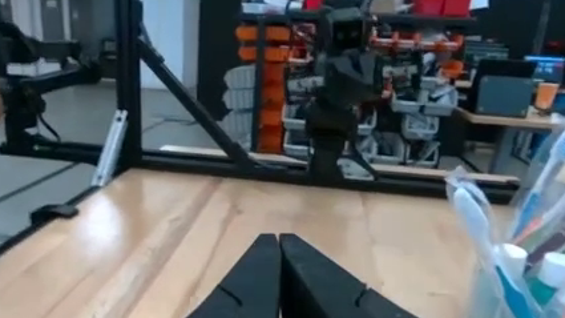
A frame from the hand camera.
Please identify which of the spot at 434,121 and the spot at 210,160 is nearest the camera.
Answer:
The spot at 210,160 is nearer the lens.
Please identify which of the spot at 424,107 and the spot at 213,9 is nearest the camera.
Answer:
The spot at 424,107 is nearer the lens.
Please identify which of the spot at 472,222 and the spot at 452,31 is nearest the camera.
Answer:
The spot at 472,222 is nearer the lens.
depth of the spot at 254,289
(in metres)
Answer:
It's roughly 0.07 meters from the lens.
